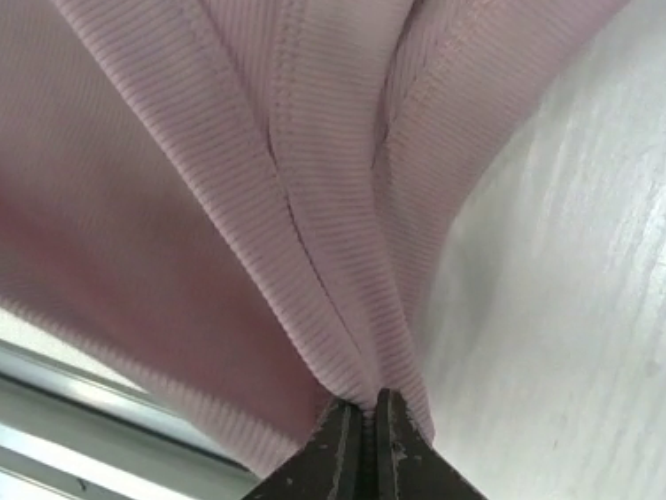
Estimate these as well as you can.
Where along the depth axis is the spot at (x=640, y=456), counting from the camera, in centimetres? Approx. 17.2 cm
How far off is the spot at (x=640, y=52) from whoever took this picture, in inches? Approx. 6.0 in
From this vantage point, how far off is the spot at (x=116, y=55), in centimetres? Approx. 13.5 cm
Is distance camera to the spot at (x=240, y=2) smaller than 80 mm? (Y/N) N
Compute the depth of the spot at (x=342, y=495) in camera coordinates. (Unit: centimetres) Approx. 8.8 cm
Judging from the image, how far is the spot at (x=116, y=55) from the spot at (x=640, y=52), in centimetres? Approx. 11.0 cm
